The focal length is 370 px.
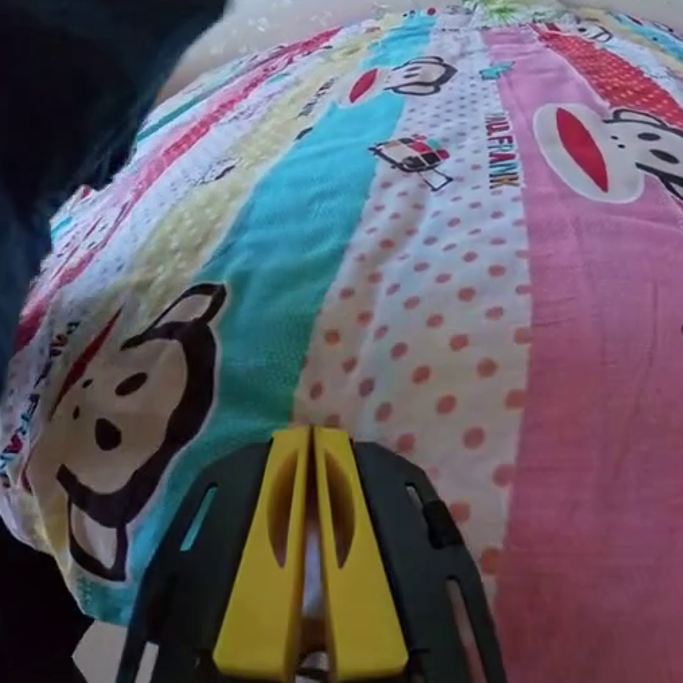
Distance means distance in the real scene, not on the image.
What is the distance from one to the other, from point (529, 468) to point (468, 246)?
13.3 centimetres

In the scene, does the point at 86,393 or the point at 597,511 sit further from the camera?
the point at 86,393

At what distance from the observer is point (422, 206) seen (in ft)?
0.848

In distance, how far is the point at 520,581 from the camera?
0.098 metres

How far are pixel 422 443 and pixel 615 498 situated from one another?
0.075 metres

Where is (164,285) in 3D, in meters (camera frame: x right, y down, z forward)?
(-0.143, -0.052, 0.294)

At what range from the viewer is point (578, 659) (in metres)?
0.075

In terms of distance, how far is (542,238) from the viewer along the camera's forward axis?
197 mm

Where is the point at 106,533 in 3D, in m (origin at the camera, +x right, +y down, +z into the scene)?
(-0.133, 0.100, 0.165)

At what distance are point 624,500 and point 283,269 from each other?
0.741 feet

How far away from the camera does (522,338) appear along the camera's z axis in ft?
0.520

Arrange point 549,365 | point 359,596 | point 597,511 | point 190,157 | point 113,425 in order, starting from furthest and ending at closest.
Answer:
point 190,157 > point 113,425 > point 549,365 > point 597,511 > point 359,596

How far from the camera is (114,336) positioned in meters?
0.271

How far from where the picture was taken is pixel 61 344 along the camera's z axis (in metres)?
0.304

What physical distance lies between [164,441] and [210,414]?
0.032 meters

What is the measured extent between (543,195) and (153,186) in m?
0.556

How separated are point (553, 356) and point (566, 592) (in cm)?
9.2

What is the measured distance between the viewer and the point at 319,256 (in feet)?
0.831

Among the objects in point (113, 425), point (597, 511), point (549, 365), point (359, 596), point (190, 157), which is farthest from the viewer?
point (190, 157)

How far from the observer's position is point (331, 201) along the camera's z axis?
0.987 ft

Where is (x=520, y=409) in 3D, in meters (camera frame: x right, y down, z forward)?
(0.070, 0.023, 0.137)

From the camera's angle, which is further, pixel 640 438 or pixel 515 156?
pixel 515 156

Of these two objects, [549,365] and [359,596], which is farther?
[549,365]
